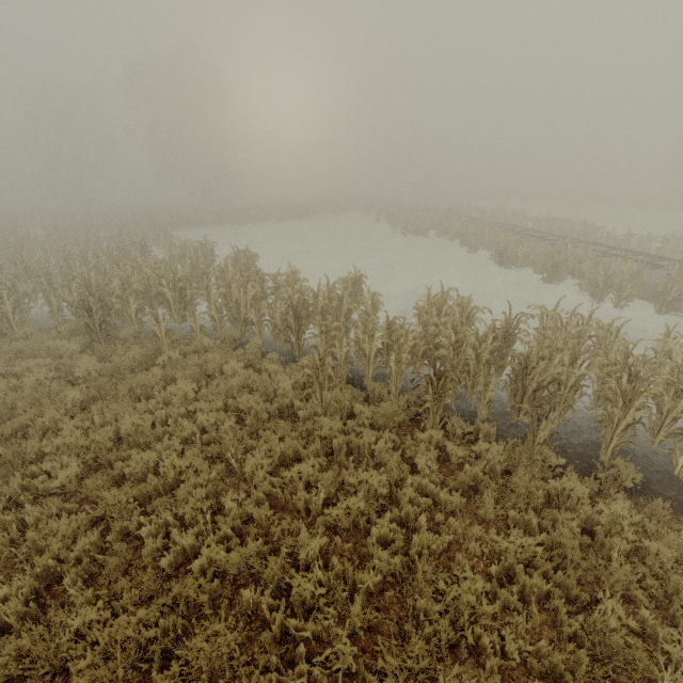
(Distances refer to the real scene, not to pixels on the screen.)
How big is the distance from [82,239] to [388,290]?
1971cm

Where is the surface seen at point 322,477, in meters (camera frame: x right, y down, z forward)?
(-0.30, 2.20, 5.52)

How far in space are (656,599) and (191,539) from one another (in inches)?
234

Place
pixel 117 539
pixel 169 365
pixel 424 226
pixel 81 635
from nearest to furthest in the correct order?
pixel 81 635, pixel 117 539, pixel 169 365, pixel 424 226

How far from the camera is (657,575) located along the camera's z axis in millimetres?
4430

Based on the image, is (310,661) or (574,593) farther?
(574,593)

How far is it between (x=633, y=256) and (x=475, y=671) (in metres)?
20.8

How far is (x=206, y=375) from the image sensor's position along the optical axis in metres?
9.09

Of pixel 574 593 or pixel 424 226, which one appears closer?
pixel 574 593

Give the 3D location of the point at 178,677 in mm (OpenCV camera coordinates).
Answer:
(-1723, 3553, 3615)

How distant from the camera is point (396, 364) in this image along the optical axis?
765 centimetres

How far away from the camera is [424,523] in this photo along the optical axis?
15.9ft

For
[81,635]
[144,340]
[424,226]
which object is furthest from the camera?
[424,226]

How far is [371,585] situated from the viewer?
4.13 meters

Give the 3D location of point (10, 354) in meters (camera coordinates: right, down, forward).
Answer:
(-9.06, 0.36, 9.34)

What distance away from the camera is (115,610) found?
13.7 ft

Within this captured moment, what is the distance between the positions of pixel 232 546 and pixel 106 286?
10.7m

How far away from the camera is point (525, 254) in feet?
58.0

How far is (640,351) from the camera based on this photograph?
10.2m

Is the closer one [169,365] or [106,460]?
[106,460]

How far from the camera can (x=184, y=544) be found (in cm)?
456

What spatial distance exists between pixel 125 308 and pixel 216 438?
22.0 ft
